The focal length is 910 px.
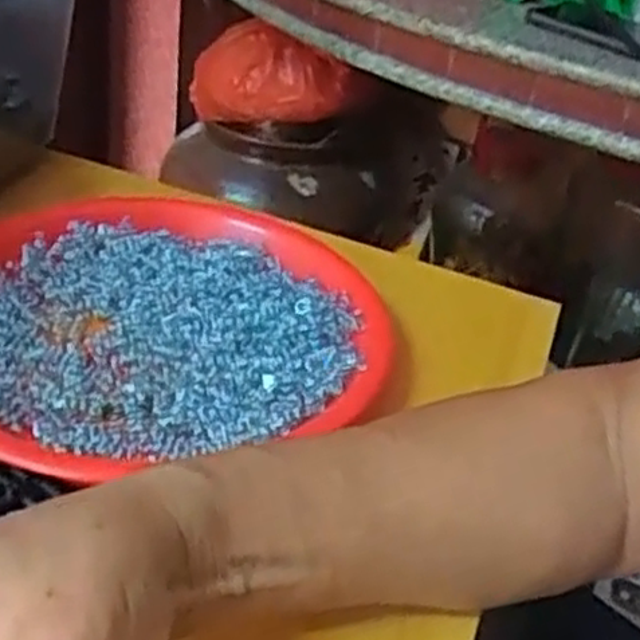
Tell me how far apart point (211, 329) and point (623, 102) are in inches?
15.75

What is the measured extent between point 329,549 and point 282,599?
21mm

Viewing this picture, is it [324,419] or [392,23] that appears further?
[392,23]

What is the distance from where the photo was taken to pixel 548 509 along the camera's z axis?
0.329 metres

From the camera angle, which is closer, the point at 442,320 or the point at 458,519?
the point at 458,519

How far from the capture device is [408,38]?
77.5cm

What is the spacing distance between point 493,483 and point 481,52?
1.602 feet

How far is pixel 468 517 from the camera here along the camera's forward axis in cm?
32.2

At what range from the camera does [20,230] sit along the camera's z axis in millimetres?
511

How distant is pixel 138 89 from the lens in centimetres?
129.0

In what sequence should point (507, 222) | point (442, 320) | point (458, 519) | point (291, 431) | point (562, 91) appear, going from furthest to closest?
point (507, 222) > point (562, 91) > point (442, 320) > point (291, 431) > point (458, 519)

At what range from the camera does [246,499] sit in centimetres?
29.5

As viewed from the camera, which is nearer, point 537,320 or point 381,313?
point 381,313

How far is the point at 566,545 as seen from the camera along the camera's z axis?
1.109 ft

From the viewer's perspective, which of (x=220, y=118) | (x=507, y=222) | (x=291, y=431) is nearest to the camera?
(x=291, y=431)

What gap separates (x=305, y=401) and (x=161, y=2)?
994 millimetres

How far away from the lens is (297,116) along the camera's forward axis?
1117mm

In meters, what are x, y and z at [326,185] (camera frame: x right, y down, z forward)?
(0.009, -0.174, 1.162)

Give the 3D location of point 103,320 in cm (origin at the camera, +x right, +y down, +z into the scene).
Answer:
(-10.9, -0.1, 46.3)

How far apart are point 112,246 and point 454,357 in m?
0.208

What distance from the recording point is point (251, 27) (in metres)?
1.086

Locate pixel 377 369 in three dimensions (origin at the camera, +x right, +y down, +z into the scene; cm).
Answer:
(2.8, 2.3, 43.8)

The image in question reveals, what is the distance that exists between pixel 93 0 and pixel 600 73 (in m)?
0.721
